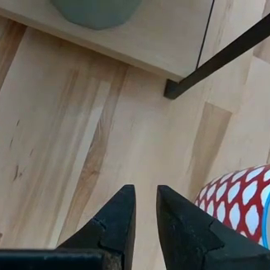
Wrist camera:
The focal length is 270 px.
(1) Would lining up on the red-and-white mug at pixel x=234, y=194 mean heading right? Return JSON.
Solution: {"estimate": true}
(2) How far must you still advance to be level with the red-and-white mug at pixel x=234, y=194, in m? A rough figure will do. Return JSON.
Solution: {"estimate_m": 0.07}
